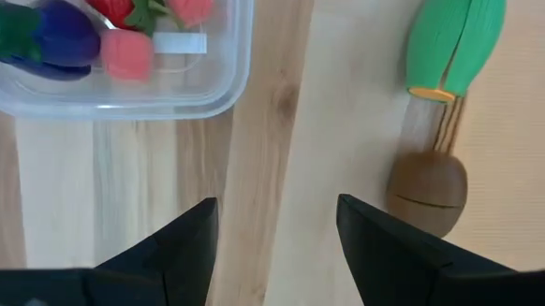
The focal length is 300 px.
Question: Would pushing the blue-purple toy eggplant near [40, 37] away from the light green wedge near [456, 31] send it rightward in this image?
Answer: no

Question: Suppose a robot must pull the light green wedge near [456, 31], not push it, so it lines up with the image centre. Which side of the light green wedge near [456, 31] should the gripper hold, left or right?
Answer: left

Question: Say someone nudges the blue-purple toy eggplant near [40, 37] straight toward the middle of the picture. Would it slide left or right?
Answer: right

